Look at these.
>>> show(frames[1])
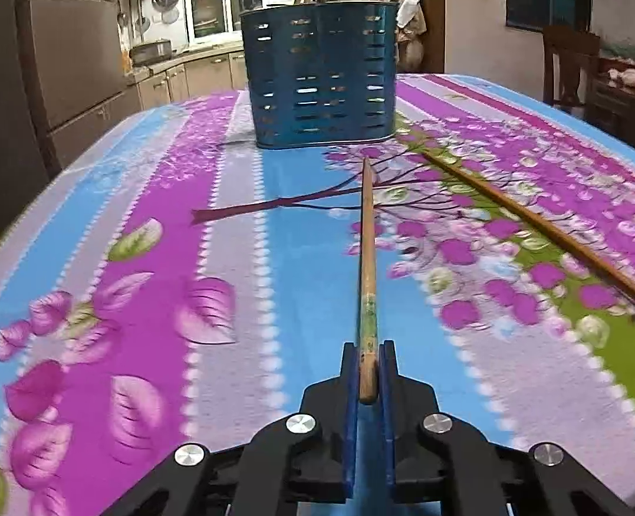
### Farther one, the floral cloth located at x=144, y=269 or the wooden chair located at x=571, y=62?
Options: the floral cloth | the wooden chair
the wooden chair

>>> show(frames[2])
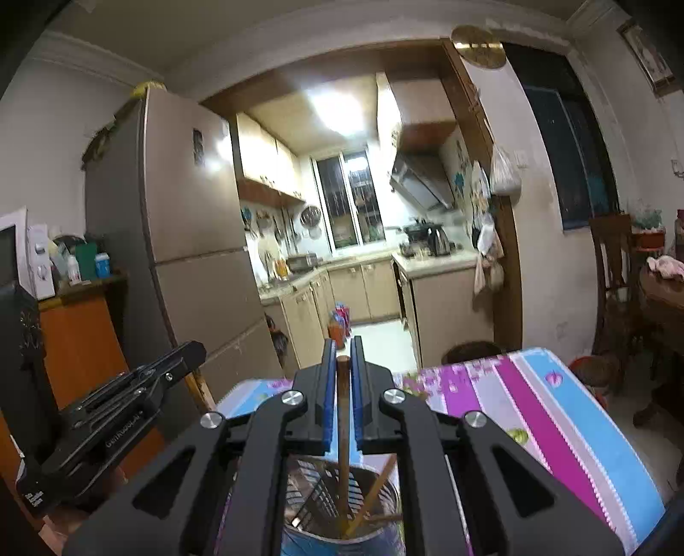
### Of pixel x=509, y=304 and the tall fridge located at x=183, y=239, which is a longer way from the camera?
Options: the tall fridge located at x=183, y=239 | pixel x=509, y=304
pixel x=509, y=304

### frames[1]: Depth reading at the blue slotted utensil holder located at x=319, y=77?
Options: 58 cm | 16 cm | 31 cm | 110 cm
31 cm

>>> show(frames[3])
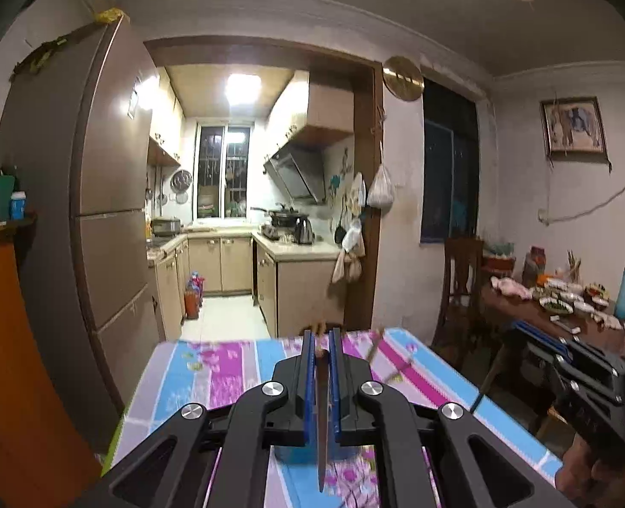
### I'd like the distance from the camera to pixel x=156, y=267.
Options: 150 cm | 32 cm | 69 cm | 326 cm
150 cm

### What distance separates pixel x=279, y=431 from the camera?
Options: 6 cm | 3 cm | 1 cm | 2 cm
6 cm

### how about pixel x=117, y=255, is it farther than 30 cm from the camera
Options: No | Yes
Yes

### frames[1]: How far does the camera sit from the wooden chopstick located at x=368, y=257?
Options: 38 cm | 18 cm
18 cm

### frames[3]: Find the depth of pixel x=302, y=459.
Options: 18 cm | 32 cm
32 cm

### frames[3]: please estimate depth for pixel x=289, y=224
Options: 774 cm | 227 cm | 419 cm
227 cm

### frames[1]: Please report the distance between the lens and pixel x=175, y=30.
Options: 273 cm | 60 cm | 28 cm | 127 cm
273 cm

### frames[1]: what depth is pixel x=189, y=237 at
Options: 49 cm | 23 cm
23 cm

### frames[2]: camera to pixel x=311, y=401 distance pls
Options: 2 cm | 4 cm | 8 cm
8 cm

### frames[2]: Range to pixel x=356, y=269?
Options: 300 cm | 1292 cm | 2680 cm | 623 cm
300 cm

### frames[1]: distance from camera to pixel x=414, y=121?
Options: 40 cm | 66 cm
40 cm

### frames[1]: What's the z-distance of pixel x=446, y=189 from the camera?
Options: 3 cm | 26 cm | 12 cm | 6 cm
26 cm

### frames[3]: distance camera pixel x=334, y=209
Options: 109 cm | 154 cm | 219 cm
219 cm

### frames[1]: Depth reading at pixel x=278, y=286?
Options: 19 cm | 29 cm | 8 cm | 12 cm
19 cm

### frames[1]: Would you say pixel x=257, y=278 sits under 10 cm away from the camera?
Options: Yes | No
No

